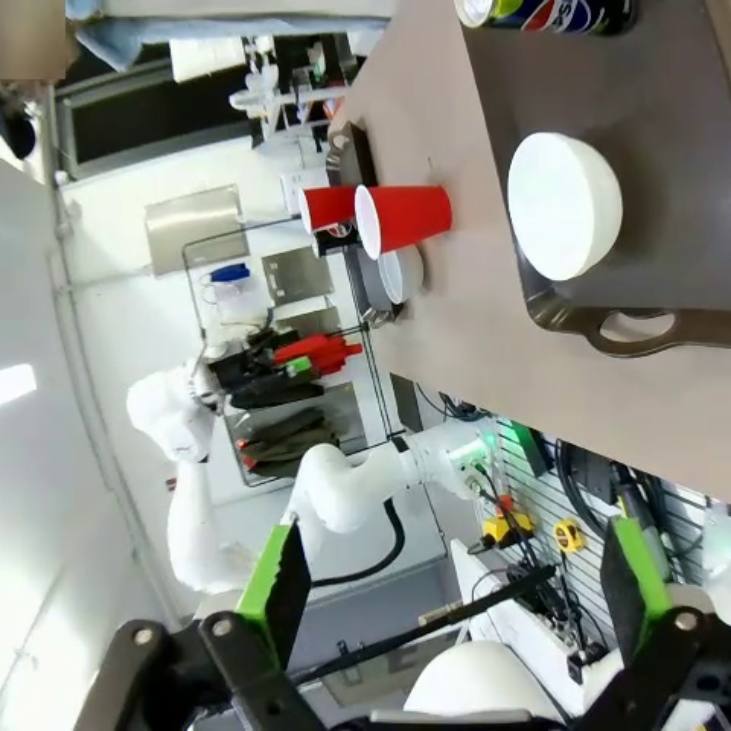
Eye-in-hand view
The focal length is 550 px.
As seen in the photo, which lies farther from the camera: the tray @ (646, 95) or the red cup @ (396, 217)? It would be the red cup.
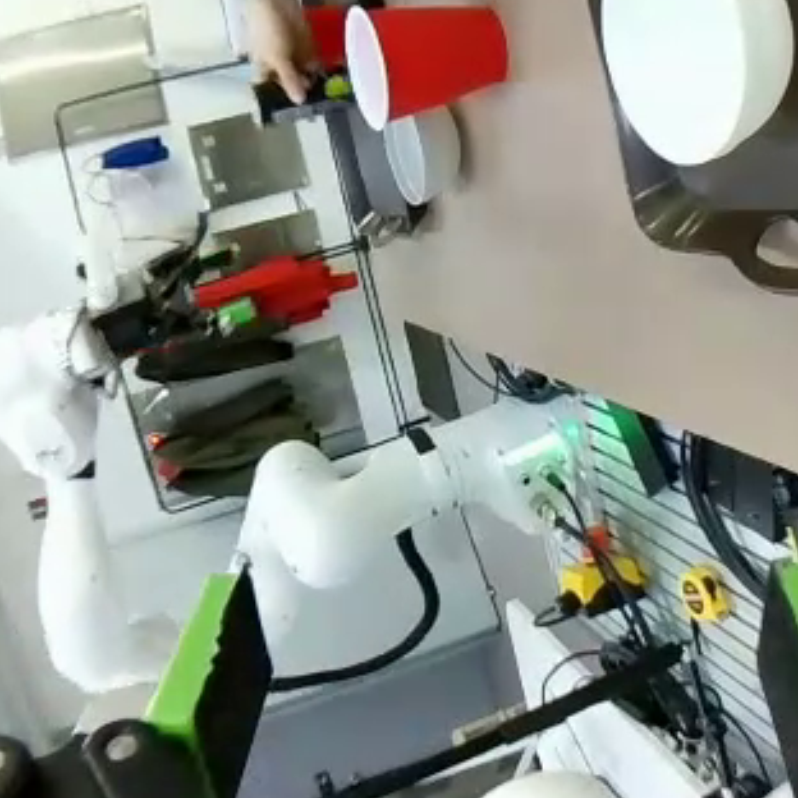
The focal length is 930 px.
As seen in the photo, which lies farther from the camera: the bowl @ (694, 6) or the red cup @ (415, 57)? It would be the red cup.
